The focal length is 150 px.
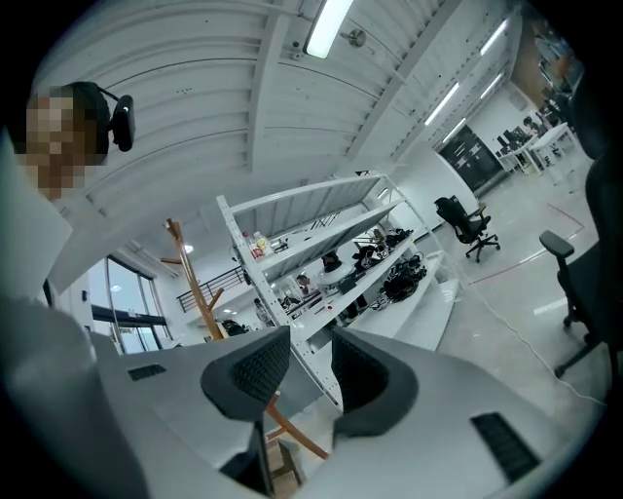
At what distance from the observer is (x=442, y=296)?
1.371 metres

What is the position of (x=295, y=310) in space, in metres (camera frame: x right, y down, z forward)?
(-0.283, 0.930, 2.326)

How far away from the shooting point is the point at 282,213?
125.9 centimetres

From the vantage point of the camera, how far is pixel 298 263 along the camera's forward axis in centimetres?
141.4

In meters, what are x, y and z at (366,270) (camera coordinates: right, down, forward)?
(0.493, 0.150, 1.295)

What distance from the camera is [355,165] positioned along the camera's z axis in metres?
2.888

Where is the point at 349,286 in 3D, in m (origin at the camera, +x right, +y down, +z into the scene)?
(0.245, 0.210, 0.934)

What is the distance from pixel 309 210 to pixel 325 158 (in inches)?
60.46

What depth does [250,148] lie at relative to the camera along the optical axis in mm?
1352

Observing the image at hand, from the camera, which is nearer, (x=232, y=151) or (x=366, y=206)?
(x=232, y=151)

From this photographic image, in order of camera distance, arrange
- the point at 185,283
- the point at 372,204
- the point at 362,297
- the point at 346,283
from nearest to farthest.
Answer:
the point at 346,283 → the point at 372,204 → the point at 362,297 → the point at 185,283

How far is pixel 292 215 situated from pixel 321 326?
104.0 cm

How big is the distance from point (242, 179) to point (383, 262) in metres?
1.982

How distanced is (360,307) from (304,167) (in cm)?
267.0

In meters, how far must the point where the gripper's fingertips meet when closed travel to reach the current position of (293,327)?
0.655

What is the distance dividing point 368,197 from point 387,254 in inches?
51.87

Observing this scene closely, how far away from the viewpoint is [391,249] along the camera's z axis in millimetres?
1267

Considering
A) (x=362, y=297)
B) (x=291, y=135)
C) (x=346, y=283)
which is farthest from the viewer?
(x=362, y=297)

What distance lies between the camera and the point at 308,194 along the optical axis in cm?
120.6

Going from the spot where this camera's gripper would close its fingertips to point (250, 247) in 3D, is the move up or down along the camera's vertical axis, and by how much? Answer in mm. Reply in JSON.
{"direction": "up", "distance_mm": 92}

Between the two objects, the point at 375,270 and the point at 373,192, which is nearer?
the point at 375,270

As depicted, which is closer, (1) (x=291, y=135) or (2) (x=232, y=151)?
(2) (x=232, y=151)

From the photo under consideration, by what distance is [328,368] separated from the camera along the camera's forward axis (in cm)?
82.5

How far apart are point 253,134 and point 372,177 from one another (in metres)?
1.399

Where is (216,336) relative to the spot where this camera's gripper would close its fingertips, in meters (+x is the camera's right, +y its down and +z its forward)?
(-0.303, 0.214, 0.281)

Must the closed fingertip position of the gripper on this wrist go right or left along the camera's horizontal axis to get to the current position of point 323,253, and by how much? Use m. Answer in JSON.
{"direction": "right", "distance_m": 0.127}

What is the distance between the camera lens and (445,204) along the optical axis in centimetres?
165.7
